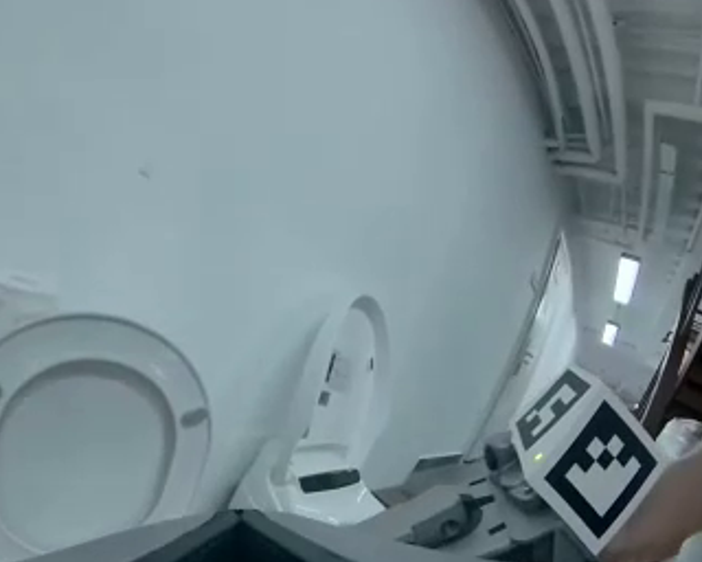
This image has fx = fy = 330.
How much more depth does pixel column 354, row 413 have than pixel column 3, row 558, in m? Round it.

0.84

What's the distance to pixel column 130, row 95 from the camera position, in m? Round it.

0.50

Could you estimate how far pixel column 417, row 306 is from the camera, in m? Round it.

1.33

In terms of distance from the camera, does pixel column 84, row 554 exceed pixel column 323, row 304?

nope

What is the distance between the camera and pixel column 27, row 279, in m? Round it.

0.28

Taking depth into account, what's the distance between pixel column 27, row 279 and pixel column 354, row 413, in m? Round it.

0.95

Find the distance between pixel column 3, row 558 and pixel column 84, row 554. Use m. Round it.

0.47

